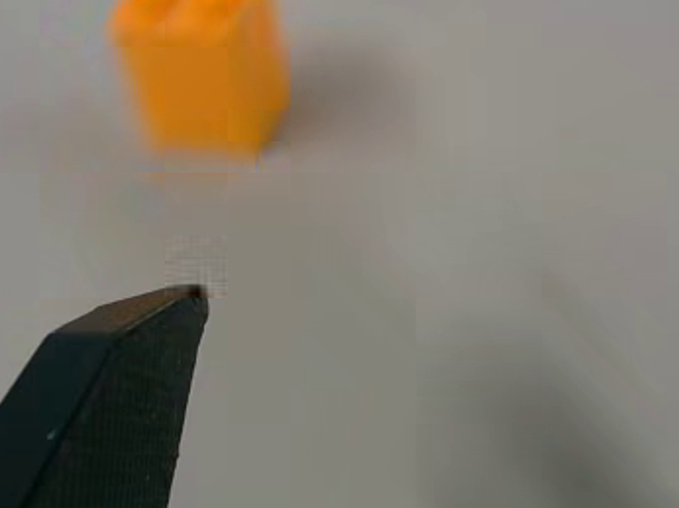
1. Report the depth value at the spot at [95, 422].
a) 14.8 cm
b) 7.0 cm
b) 7.0 cm
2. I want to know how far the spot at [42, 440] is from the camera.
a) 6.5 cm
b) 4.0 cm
a) 6.5 cm
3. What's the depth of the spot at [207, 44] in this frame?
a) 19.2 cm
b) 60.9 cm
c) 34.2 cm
a) 19.2 cm
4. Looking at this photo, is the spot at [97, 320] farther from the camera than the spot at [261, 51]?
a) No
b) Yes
a) No
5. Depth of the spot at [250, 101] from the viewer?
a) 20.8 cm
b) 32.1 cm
a) 20.8 cm
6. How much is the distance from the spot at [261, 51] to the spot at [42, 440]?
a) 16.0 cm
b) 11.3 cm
a) 16.0 cm
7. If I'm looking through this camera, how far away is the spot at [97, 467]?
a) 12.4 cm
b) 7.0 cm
b) 7.0 cm
